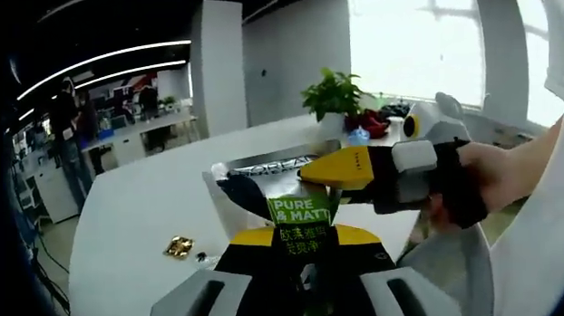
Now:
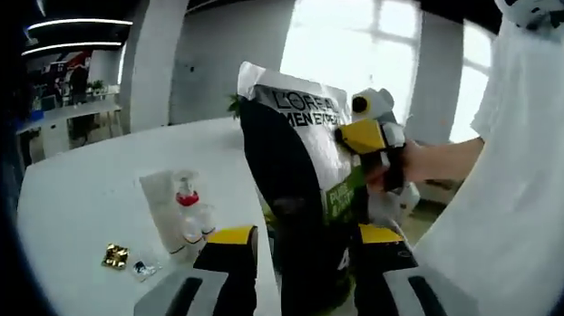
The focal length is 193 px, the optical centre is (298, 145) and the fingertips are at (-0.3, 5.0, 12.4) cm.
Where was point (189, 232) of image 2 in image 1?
[252, 224]
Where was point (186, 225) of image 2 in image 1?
[250, 217]
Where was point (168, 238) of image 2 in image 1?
[231, 230]
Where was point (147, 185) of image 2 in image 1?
[211, 182]
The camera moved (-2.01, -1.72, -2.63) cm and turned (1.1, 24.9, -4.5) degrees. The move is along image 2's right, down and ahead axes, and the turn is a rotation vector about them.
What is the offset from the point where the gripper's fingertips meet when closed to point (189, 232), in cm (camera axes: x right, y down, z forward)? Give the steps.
In image 1: (252, 224)
Lens distortion: too large to triangulate
Depth by eye: about 23.9 cm
Right of the camera: about -16.8 cm
Down from the camera: about 13.4 cm
Offset = (right, down, depth) - fingertips = (-16.8, 13.4, 23.9) - (-0.3, 5.0, 12.4) = (-16.5, 8.4, 11.5) cm
Would the fingertips close on that exact spot? no
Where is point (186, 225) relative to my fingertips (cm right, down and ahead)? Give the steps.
In image 1: (250, 217)
Lens distortion: too large to triangulate
Depth by eye: about 23.7 cm
Right of the camera: about -17.0 cm
Down from the camera: about 12.1 cm
Offset = (right, down, depth) - fingertips = (-17.0, 12.1, 23.7) - (-0.3, 5.0, 12.4) = (-16.7, 7.1, 11.3) cm
Would the fingertips close on that exact spot? no
